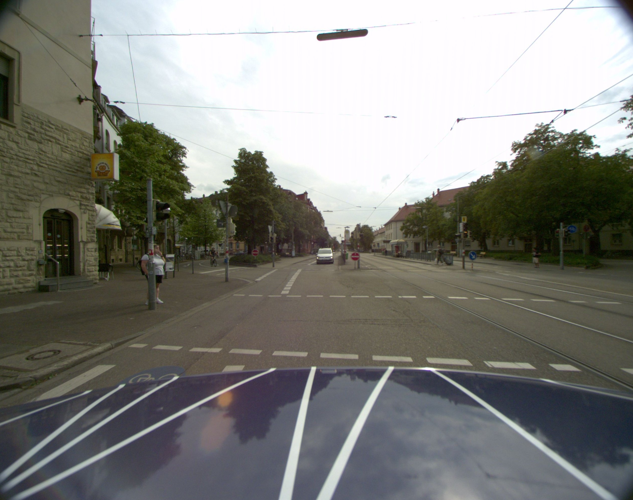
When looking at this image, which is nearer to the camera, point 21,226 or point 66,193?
point 21,226

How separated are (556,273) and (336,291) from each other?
17.2 meters

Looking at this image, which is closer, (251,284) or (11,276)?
(11,276)

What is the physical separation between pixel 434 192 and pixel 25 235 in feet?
262

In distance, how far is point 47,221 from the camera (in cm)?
777

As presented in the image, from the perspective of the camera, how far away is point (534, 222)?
22.5 meters

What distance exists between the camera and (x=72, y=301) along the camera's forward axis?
6.80 meters

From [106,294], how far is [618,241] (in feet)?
196

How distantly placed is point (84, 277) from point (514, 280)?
61.9 feet

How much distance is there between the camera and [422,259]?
28308 millimetres

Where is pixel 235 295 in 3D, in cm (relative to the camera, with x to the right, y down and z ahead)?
(-304, 170, 853)

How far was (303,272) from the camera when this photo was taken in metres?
16.4

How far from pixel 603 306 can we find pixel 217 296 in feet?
37.9

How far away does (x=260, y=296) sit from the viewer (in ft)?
27.4

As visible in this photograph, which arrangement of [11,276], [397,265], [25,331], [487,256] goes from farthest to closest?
[487,256] → [397,265] → [11,276] → [25,331]

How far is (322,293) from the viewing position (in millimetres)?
8337

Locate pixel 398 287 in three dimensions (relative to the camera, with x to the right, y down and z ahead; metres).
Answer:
(3.40, 1.58, 9.53)

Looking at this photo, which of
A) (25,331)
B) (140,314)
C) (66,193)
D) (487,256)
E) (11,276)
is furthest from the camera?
(487,256)

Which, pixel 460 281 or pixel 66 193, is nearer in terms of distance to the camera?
pixel 66 193

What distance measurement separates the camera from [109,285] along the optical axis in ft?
32.5

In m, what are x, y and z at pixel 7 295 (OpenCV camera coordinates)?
(-9.01, 1.33, 6.58)

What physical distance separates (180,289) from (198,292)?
1049 millimetres

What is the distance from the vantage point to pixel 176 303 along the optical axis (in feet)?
22.9
